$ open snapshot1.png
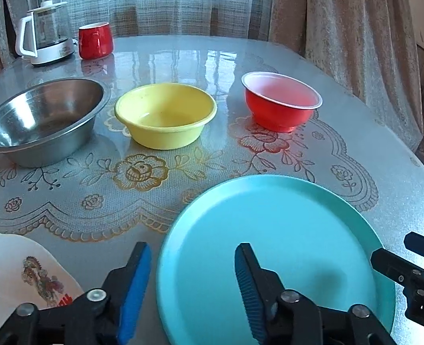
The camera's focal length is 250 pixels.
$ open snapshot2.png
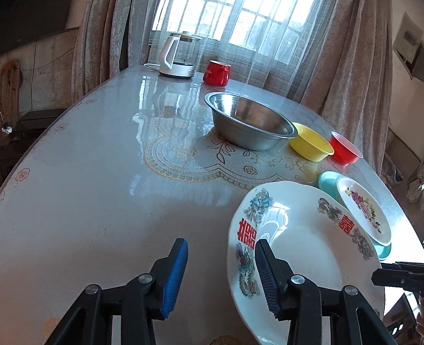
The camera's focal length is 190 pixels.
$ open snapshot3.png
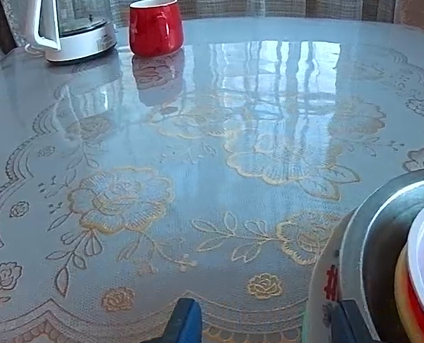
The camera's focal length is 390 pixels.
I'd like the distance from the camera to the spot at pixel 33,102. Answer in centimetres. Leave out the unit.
50.4
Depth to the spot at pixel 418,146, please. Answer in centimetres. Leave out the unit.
36.0
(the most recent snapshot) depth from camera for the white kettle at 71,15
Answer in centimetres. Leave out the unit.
59.7
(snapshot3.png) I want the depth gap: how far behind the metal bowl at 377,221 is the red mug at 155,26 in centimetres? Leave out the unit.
40.1
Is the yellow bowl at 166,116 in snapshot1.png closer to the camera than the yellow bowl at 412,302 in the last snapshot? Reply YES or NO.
NO
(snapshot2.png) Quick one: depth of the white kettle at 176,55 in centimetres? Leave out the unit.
55.7
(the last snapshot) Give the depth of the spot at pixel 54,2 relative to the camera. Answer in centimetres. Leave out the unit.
54.4
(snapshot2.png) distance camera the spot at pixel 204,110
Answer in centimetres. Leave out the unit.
40.0
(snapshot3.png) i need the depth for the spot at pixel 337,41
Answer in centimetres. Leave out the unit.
66.3
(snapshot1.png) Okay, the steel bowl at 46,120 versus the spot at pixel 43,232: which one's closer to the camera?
spot at pixel 43,232
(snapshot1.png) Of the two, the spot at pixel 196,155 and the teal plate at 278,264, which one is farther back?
spot at pixel 196,155
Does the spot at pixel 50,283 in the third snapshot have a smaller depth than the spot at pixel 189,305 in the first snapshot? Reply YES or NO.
NO
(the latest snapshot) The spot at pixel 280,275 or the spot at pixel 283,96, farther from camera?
spot at pixel 283,96
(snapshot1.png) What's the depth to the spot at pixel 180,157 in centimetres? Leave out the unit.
26.7
